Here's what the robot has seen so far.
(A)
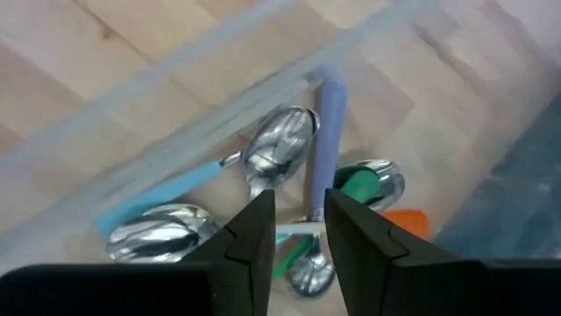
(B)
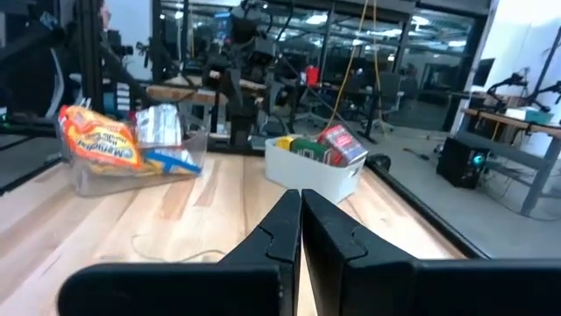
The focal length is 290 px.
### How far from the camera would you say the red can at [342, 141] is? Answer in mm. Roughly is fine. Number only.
560

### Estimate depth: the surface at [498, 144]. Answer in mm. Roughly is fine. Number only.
3021

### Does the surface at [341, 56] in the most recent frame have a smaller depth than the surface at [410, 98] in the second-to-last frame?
No.

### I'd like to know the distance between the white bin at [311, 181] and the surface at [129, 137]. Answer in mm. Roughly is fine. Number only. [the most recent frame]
352

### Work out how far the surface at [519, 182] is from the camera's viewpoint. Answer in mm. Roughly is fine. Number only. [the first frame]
238

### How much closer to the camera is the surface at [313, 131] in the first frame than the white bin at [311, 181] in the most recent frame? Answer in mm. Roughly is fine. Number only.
355

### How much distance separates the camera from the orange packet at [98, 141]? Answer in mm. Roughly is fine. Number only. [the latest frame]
474

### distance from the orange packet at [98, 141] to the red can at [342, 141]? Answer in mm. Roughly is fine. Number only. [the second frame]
434

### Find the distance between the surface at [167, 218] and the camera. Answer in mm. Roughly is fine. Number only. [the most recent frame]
446

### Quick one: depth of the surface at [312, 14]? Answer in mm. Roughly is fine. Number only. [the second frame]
4322

